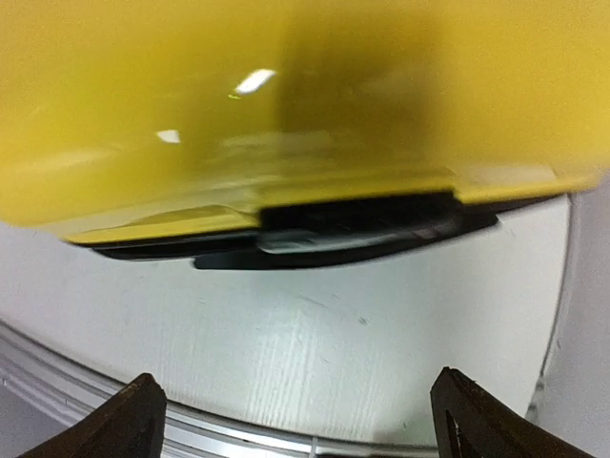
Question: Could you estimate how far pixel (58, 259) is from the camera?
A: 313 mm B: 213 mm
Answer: A

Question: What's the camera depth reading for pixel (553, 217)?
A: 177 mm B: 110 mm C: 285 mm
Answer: C

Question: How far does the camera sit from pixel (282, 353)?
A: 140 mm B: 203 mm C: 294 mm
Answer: C

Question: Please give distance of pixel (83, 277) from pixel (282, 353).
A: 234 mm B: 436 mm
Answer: A

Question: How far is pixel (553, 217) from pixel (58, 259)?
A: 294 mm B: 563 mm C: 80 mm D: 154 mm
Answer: B

